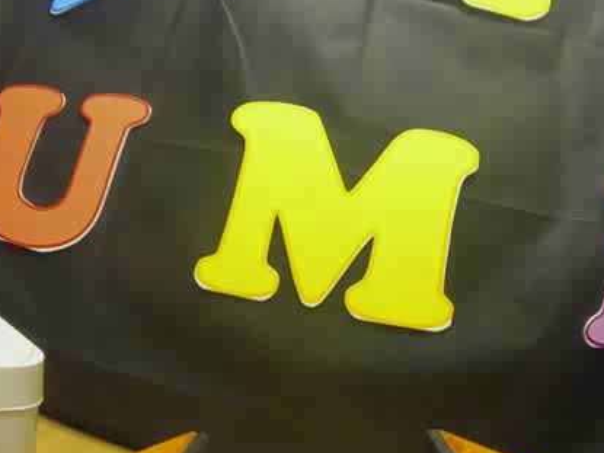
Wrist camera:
Find the distance between the surface at (166, 118) and the surface at (88, 318). (in cm) Around 37.5 cm
Looking at this photo, what's the depth of the surface at (99, 88), in cm? Around 71.6 cm
Check: the surface at (368, 40) nearer than 30 cm to camera? Yes or no? No
how far is it the surface at (99, 88) to the surface at (338, 428)
(in cm) Around 73.3 cm
Estimate the distance that separates the surface at (245, 233) and the surface at (153, 271). (in cm) Around 15.3 cm
